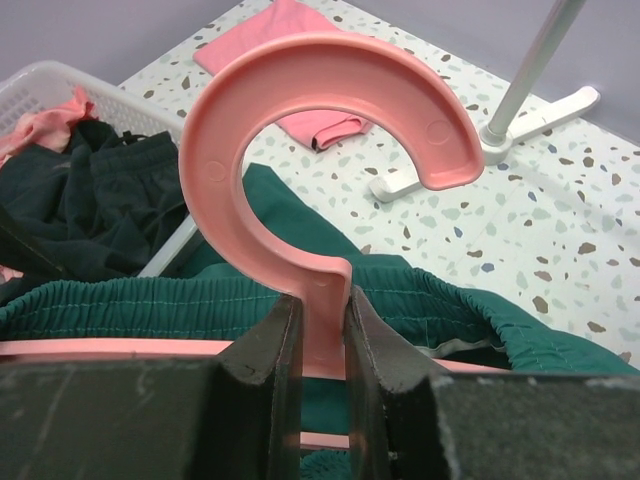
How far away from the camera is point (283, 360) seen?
77 mm

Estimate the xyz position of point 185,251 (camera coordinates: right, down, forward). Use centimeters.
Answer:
(-14.7, 0.5, 40.5)

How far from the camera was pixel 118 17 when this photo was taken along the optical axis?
61.6 cm

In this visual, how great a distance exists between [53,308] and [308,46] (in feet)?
0.635

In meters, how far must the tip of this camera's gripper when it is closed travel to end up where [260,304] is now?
0.100

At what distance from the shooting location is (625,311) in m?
0.446

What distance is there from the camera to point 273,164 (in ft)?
1.823

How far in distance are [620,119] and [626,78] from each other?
6.2cm

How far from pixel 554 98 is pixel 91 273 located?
66.7cm

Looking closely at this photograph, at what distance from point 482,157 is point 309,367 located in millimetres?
91

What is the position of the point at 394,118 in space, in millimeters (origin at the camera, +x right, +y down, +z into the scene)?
(17, -32, 98)

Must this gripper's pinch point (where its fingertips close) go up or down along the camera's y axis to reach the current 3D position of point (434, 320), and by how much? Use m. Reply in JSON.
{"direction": "down", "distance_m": 0.022}

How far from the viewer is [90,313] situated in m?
0.211

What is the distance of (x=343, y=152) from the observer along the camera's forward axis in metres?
0.560

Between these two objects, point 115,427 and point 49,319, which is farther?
point 49,319

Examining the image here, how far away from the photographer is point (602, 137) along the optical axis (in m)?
0.559

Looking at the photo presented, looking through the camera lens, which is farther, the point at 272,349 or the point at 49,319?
the point at 49,319

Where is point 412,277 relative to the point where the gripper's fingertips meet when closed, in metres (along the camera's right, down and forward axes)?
(0.049, 0.000, 0.072)

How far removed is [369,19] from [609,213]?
50.1 cm

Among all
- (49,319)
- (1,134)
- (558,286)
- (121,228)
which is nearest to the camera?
(49,319)

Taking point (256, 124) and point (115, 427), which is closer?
point (115, 427)

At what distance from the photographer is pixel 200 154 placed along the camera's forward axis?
0.102 meters

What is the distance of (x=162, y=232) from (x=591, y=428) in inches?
16.24

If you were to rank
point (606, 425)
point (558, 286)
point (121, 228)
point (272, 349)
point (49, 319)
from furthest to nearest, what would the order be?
point (558, 286) → point (121, 228) → point (49, 319) → point (272, 349) → point (606, 425)

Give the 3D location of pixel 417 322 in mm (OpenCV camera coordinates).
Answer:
(49, 42, 218)

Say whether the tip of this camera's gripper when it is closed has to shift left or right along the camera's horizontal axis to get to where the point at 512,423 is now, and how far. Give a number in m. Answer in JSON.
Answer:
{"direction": "right", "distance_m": 0.016}

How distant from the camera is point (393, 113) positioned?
0.320 feet
